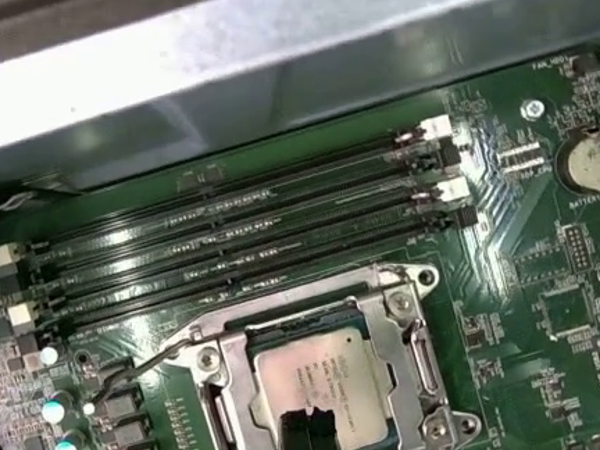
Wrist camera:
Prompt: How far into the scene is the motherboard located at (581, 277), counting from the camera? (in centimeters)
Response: 20.6 cm

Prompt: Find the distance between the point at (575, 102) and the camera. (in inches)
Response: 8.0 in

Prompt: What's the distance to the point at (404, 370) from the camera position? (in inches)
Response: 7.7 in

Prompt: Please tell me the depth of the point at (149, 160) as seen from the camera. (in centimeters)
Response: 18.4 cm

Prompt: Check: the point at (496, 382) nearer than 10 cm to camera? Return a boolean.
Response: False

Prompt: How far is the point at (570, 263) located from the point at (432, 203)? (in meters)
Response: 0.056 m

